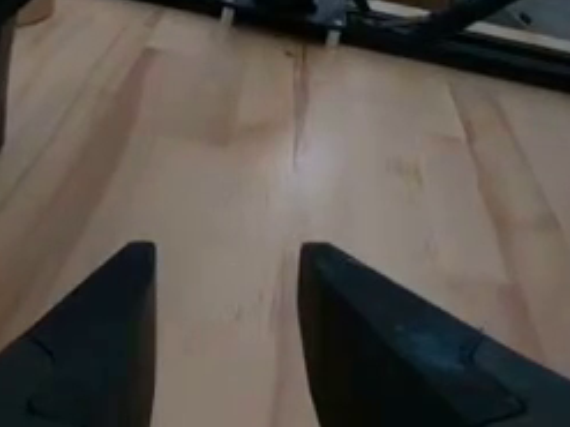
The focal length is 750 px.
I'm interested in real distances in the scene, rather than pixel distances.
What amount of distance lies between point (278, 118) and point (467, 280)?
201mm

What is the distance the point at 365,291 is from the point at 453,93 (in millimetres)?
662

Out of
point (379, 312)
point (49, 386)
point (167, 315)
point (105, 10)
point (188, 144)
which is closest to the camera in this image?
point (49, 386)

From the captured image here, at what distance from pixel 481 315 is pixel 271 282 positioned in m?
0.119

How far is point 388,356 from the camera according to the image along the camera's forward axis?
7.8 centimetres

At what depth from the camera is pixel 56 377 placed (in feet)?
0.216

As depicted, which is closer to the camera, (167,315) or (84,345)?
(84,345)

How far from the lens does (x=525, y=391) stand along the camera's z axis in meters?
0.069

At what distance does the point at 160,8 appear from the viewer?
2.441 feet

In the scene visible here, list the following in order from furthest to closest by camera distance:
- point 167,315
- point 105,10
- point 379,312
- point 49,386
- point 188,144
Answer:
point 105,10, point 188,144, point 167,315, point 379,312, point 49,386

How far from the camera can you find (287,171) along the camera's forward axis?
1.711ft

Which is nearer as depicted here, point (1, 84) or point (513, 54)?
point (1, 84)

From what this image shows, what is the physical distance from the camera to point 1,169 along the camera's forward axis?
43.8 centimetres

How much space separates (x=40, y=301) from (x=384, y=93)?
418 mm

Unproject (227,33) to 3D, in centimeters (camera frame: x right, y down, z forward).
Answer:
(-5.8, -17.8, 72.8)

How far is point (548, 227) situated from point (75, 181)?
0.323 metres

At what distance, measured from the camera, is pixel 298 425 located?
0.338 meters

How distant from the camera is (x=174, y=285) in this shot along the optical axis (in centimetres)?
39.3

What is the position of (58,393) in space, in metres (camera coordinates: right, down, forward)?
(-0.020, 0.015, 0.063)

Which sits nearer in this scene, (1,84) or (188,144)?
(1,84)

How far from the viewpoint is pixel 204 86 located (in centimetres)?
60.9

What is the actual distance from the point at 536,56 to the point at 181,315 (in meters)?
0.565

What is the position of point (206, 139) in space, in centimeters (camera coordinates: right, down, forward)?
(-5.8, -5.3, 53.3)
